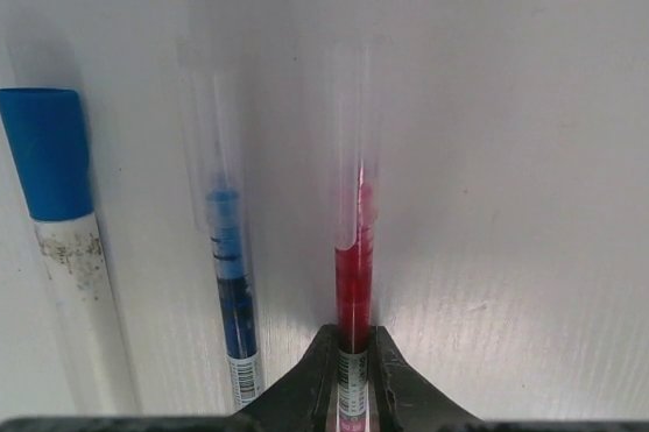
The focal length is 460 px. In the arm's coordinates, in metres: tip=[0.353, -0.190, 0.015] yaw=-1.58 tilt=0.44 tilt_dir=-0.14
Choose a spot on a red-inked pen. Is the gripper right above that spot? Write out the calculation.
Red-inked pen: pixel (355, 104)
Going straight down, the gripper lands at: (351, 336)
Offset right in the image ≈ 0.002 m
Offset up in the image ≈ 0.071 m
Image right, in the arm's axes = (cos(yaw), sin(yaw)) = (cos(-1.58), sin(-1.58)) = (-0.009, -1.000)
Image up, in the arm's axes = (-sin(yaw), cos(yaw)) = (1.000, -0.009)
Move = offset right × image right + offset up × image up = 0.002 × (-0.009, -1.000) + 0.071 × (1.000, -0.009) = (0.071, -0.003) m
Goal = tip + move = (0.353, -0.190) + (0.071, -0.003) = (0.424, -0.193) m
Length of the move = √(0.071² + (-0.003)²) = 0.071 m
Lined up (within 0.02 m)? 0.071 ≥ 0.02, so no
